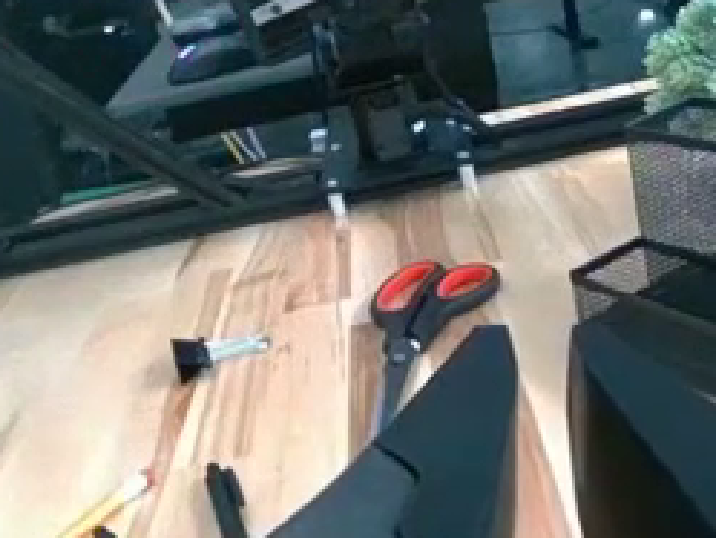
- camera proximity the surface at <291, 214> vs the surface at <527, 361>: The surface at <527, 361>
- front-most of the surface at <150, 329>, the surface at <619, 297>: The surface at <619, 297>
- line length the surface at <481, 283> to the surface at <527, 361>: 3.2 in
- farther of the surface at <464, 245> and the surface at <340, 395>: The surface at <464, 245>
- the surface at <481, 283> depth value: 21.5 in
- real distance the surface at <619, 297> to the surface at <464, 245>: 7.6 in
